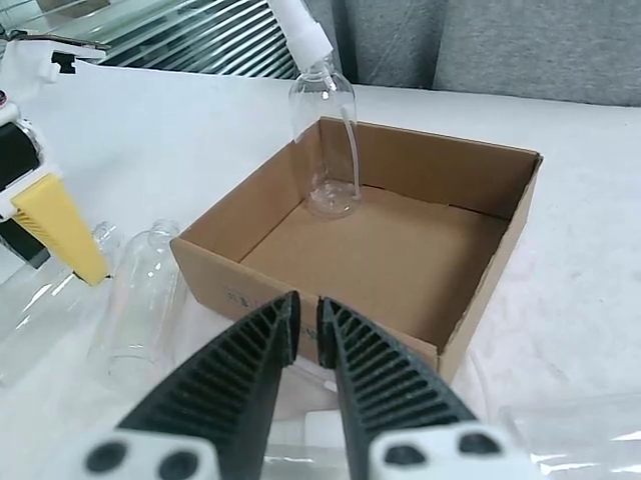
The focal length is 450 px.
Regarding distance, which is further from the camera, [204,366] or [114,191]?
[114,191]

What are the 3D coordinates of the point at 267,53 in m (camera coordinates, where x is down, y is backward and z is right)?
(-0.509, -1.233, -0.170)

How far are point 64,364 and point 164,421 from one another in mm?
215

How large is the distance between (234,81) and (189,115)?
87 mm

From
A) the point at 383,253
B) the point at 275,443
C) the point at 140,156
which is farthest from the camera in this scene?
the point at 140,156

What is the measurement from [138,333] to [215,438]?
210 mm

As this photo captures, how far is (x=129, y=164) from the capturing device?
418 millimetres

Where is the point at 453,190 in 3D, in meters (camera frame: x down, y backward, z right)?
(-0.033, -0.303, 0.082)

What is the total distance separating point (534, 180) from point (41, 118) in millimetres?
529

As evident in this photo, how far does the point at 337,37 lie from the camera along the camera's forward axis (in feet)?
1.65

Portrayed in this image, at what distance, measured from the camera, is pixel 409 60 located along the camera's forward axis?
0.47m

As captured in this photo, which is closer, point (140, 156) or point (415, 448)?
point (415, 448)

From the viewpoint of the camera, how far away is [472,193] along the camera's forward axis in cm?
29.7

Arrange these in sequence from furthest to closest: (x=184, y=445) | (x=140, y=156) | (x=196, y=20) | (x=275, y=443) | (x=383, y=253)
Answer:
(x=196, y=20)
(x=140, y=156)
(x=383, y=253)
(x=275, y=443)
(x=184, y=445)

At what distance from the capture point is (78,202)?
37.8 cm

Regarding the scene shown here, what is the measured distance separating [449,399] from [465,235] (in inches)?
8.71

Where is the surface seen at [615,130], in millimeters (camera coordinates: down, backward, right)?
(-90, -372, 234)

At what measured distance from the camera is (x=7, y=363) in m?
0.26

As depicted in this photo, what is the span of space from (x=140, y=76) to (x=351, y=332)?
57.8cm

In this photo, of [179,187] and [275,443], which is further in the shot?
[179,187]

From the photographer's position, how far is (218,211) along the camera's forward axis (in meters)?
0.28

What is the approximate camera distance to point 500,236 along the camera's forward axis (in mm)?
295

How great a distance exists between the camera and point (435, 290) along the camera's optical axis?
0.880ft
